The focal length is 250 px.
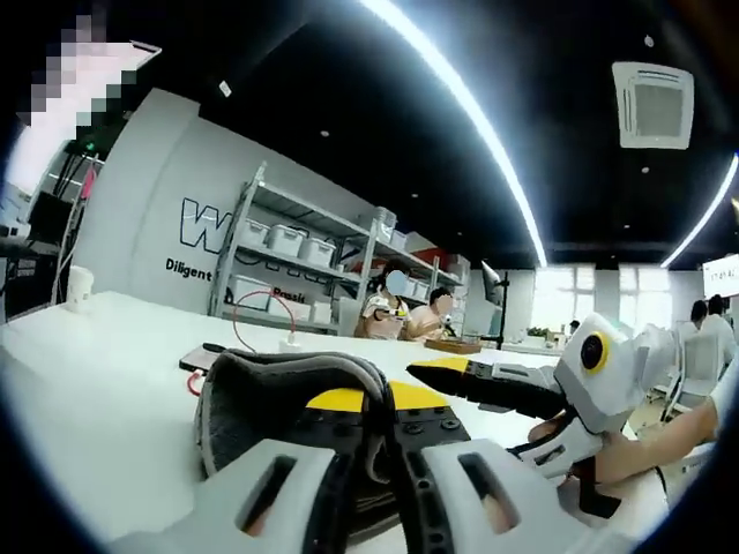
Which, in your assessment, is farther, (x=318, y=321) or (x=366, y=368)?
(x=318, y=321)

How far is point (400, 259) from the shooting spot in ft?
11.109

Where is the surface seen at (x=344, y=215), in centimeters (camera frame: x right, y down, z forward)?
(-40.6, -84.7, 329.9)

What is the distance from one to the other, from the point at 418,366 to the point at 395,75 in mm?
2183

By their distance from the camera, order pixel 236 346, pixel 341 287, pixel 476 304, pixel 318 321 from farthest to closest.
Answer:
pixel 476 304 > pixel 341 287 > pixel 318 321 > pixel 236 346

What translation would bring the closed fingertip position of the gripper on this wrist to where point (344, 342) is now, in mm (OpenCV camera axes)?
(-128, 243, 931)

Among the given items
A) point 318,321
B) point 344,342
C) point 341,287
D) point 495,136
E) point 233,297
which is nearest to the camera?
point 344,342

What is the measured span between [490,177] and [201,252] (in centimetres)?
333.8

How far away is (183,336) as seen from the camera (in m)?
0.380

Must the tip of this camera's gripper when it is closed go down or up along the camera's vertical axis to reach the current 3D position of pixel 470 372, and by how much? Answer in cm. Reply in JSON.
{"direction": "down", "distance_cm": 2.6}

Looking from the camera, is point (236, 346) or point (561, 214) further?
point (561, 214)

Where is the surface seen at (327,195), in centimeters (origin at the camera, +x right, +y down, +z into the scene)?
(-61.6, -106.7, 306.9)

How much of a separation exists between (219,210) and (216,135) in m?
0.884

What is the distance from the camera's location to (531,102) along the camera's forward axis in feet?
4.451

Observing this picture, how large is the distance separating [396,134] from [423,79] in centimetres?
76.2

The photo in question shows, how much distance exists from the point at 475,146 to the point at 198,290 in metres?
3.225

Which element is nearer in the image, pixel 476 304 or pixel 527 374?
pixel 527 374

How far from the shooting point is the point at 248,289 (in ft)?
6.824

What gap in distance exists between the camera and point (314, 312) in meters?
2.639

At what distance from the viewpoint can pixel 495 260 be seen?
4.687m

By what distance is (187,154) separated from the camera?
1.728 meters

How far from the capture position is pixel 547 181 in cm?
225.9

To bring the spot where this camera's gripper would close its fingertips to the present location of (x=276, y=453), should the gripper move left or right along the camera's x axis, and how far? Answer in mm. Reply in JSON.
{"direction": "left", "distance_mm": 24}

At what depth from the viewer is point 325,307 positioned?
8.959 ft

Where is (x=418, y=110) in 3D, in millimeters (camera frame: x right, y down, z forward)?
(415, -1543, 1859)

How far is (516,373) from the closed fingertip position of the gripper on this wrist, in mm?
131

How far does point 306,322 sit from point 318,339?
1492mm
